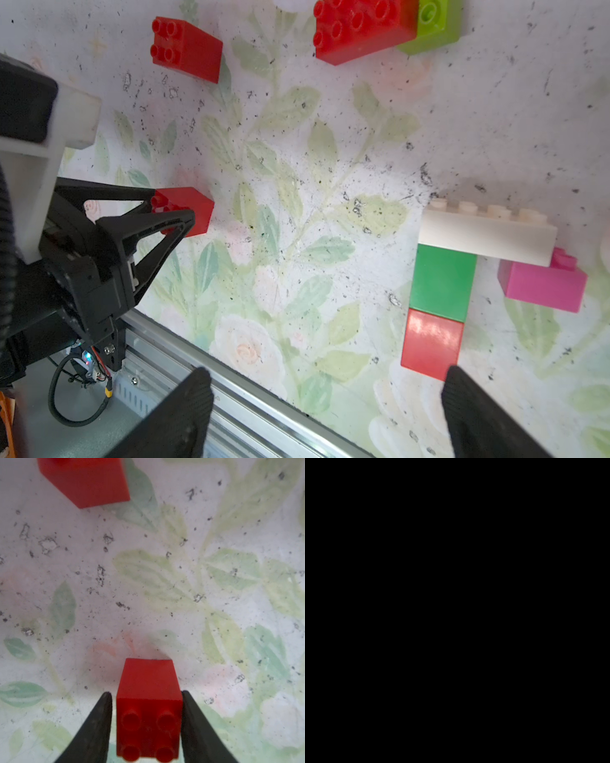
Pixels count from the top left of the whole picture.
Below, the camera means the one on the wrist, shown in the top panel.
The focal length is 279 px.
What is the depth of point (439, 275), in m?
0.161
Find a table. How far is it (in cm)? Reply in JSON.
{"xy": [323, 165], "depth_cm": 21.5}
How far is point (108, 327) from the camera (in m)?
0.180
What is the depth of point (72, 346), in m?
0.388
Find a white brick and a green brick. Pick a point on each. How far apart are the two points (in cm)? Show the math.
White brick: pixel (487, 235), depth ≈ 14.7 cm
Green brick: pixel (441, 282), depth ≈ 16.1 cm
Gap in the image plane ≈ 3.2 cm
Depth gap = 16.1 − 14.7 = 1.4 cm
Distance = √(gap in the image plane² + depth gap²) = √(3.2² + 1.4²) = 3.5 cm
